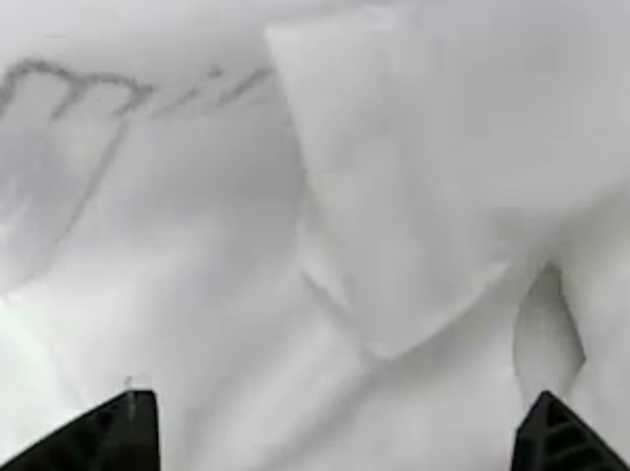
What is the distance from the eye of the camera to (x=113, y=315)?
18.8 centimetres

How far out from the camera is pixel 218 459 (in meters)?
0.19

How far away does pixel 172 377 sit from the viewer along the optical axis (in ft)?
0.63

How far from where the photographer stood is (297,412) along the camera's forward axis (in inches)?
7.85

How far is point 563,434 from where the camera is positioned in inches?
4.76

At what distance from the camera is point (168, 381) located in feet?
0.63

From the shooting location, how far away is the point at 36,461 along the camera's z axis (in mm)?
110
